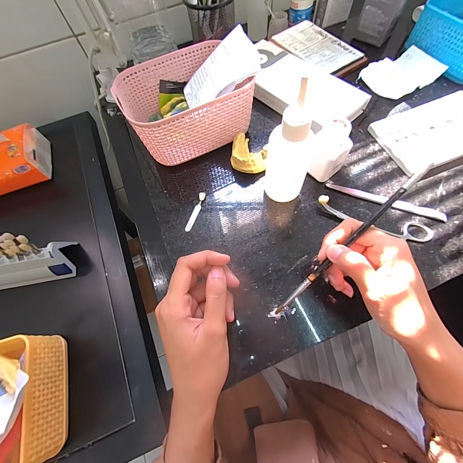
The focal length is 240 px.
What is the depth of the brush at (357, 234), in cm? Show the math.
Edges: (273, 314), (431, 163)
Actual span across the line of sight ≈ 20.2 cm
Apparent span = √((431 - 273)² + (314 - 163)²) = 219 px
Distance from the camera = focal length · actual span / apparent span = 240 · 20.2 / 219 = 22.1 cm
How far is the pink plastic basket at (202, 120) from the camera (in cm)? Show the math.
Edges: (132, 127), (253, 76)
Actual span across the line of sight ≈ 18.8 cm
Apparent span = √((253 - 132)² + (127 - 76)²) = 131 px
Distance from the camera = focal length · actual span / apparent span = 240 · 18.8 / 131 = 34.4 cm
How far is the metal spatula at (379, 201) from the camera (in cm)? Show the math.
Edges: (325, 185), (446, 217)
Actual span across the line of sight ≈ 15.6 cm
Apparent span = √((446 - 325)² + (217 - 185)²) = 125 px
Distance from the camera = focal length · actual span / apparent span = 240 · 15.6 / 125 = 30.0 cm
